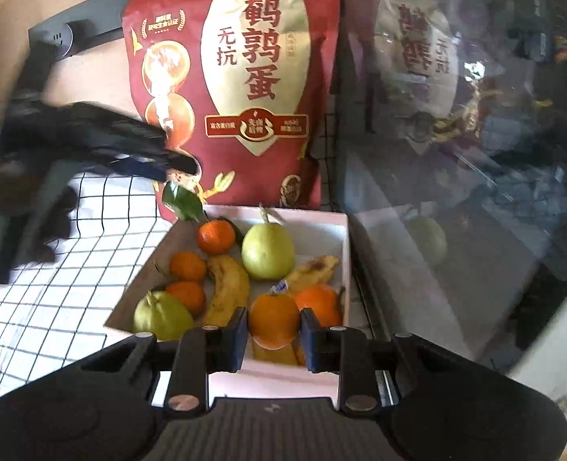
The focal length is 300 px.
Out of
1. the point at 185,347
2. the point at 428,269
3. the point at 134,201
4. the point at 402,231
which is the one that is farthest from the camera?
the point at 134,201

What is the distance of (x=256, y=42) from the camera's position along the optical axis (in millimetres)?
290

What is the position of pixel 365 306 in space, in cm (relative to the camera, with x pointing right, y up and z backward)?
(7.8, -7.1, -27.0)

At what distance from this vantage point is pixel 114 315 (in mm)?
212

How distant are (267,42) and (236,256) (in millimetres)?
250

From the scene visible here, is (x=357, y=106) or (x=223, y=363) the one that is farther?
(x=357, y=106)

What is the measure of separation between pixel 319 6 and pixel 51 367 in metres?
0.487

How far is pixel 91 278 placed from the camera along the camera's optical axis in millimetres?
351

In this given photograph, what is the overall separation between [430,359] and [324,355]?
33mm

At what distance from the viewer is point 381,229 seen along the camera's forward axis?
0.881ft

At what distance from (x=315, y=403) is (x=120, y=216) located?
0.481 metres

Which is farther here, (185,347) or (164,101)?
(164,101)

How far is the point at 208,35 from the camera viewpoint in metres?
0.291

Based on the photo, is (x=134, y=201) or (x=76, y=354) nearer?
(x=76, y=354)

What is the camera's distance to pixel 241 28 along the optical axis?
0.284 metres

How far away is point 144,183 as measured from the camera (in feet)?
1.558

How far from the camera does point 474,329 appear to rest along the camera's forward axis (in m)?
0.111

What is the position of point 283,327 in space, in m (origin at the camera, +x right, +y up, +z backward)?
(0.000, -0.039, -0.116)

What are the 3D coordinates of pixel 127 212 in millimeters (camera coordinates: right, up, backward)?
(-257, 32, -448)

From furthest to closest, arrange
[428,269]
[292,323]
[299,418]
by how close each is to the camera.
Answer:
[428,269], [292,323], [299,418]

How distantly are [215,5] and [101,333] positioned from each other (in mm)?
393

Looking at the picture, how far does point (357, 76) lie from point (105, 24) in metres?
0.393

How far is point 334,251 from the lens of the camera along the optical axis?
1.152ft
